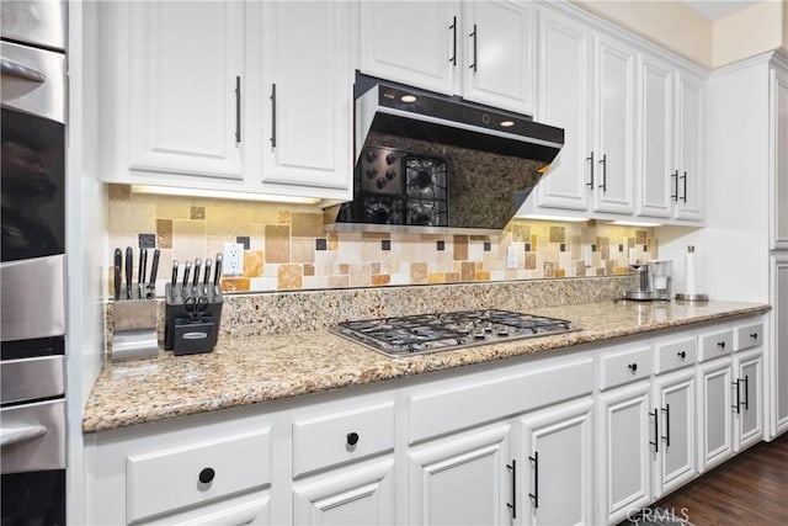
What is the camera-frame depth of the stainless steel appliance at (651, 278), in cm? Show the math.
Edges: (626, 292), (671, 291)
Actual size parallel to the image plane ≈ 28.6 cm
Apparent size = √((671 − 626)² + (292 − 291)²) = 45 px
Focal length ≈ 430 px
Distance = focal length × actual size / apparent size = 430 × 28.6 / 45 = 273.3 cm
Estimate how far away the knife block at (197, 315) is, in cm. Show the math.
Edges: (189, 284), (188, 354)
Actual size parallel to the image plane ≈ 20.8 cm
Apparent size = √((189 − 188)² + (354 − 284)²) = 70 px
Distance = focal length × actual size / apparent size = 430 × 20.8 / 70 = 127.8 cm
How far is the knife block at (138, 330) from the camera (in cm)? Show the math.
Edges: (135, 299), (135, 359)
Actual size parallel to the image plane ≈ 16.8 cm
Apparent size = 359 − 299 = 60 px
Distance = focal length × actual size / apparent size = 430 × 16.8 / 60 = 120.4 cm
